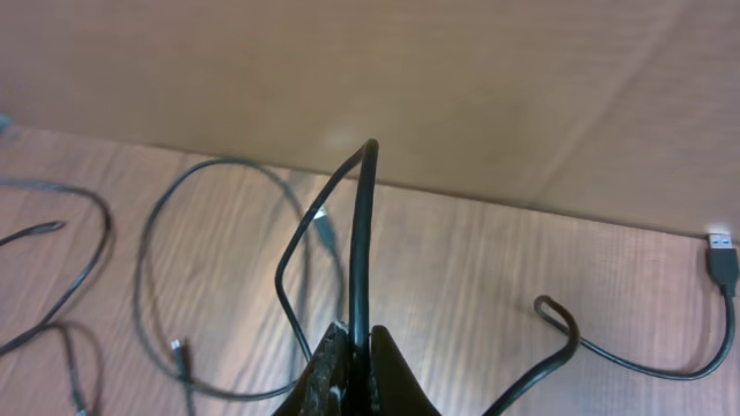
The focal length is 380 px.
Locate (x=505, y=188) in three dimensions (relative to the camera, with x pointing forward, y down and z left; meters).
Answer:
(0.296, -0.014, -0.110)

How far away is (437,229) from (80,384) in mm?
347

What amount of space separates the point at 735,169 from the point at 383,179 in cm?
23.3

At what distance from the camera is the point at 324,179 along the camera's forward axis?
1.179 feet

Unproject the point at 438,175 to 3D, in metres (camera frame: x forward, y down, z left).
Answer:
(0.302, -0.025, -0.058)

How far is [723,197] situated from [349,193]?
0.873 ft

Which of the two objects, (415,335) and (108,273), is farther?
(108,273)

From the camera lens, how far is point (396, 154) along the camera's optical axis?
0.286 meters

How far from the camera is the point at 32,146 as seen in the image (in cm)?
43.5

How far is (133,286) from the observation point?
355mm

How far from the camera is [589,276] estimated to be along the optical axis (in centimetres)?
29.6

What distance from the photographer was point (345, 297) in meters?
0.320

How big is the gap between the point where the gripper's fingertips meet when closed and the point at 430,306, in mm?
223

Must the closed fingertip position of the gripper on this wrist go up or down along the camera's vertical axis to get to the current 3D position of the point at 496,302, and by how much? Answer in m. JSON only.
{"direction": "down", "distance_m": 0.042}

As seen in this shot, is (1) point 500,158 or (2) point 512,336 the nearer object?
(1) point 500,158

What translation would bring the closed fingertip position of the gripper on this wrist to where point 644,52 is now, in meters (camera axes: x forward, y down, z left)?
(0.055, -0.097, -0.112)

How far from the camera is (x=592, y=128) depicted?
0.661 feet

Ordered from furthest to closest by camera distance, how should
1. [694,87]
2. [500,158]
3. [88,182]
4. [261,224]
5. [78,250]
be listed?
[88,182], [78,250], [261,224], [500,158], [694,87]

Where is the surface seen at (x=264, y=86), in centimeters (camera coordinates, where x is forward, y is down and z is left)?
(23.6, -7.6, 6.5)

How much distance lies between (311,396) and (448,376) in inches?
10.16

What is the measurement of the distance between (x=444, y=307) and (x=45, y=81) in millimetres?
373

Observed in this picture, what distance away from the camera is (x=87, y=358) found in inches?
13.34

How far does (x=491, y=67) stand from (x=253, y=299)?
26.8 centimetres

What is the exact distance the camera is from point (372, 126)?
0.253 metres

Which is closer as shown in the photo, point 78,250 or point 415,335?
point 415,335

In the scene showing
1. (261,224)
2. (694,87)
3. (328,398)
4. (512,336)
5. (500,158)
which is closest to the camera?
(328,398)

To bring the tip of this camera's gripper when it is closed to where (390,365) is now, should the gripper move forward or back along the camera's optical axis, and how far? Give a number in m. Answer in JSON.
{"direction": "back", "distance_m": 0.024}
